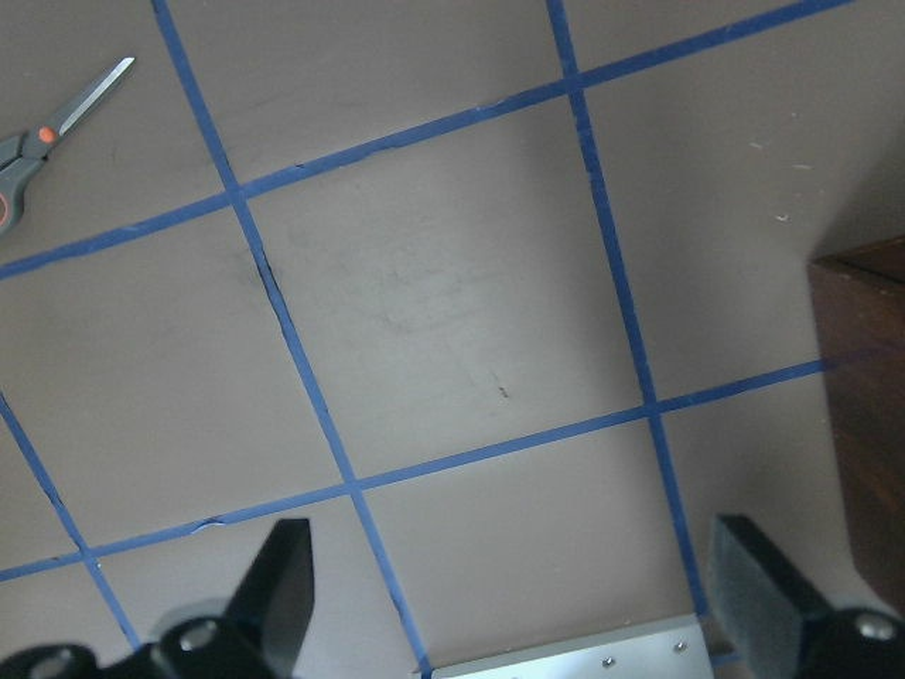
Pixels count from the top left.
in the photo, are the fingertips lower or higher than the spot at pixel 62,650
Higher
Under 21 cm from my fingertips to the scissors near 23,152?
No
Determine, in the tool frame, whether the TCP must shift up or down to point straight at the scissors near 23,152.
Up
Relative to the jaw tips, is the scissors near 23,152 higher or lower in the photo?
Higher
